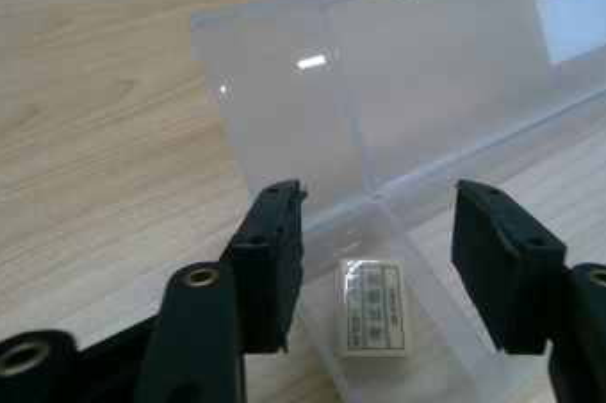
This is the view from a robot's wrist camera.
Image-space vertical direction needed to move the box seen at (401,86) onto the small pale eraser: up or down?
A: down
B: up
A
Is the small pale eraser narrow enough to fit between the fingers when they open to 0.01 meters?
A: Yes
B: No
B
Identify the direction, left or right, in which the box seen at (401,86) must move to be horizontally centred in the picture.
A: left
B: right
A
